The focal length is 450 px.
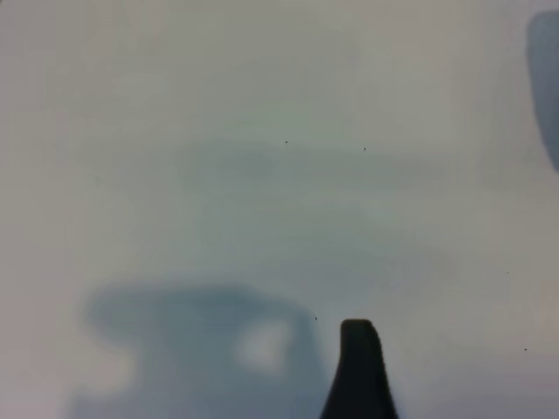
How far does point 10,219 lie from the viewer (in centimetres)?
27.7

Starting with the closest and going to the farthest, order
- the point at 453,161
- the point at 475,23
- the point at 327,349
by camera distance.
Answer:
the point at 327,349
the point at 453,161
the point at 475,23

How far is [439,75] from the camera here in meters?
0.326

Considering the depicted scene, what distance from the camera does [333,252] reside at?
26.3 centimetres

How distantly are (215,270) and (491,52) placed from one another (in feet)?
0.838

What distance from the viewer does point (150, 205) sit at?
0.917ft

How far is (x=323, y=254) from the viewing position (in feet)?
0.861

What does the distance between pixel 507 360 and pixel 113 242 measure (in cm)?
22.5

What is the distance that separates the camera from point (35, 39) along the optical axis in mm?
345

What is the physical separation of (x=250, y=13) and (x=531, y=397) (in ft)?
1.039

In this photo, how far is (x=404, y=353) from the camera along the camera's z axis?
0.235 m

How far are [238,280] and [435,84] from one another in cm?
19.6

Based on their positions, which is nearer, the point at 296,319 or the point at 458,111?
the point at 296,319

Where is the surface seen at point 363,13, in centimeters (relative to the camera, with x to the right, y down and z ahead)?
(6.2, -14.6, 35.8)

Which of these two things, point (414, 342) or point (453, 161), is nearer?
point (414, 342)

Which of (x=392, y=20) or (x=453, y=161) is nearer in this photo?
(x=453, y=161)

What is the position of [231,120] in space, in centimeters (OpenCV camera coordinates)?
(-3.7, -5.3, 31.0)

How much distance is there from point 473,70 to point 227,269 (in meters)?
0.226

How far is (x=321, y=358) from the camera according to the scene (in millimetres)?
235

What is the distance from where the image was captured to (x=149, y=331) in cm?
24.3

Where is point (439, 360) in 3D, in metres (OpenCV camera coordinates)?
(0.080, 0.083, 0.233)

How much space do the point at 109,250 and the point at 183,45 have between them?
0.167 m

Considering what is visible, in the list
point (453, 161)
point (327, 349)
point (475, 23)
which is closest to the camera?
point (327, 349)
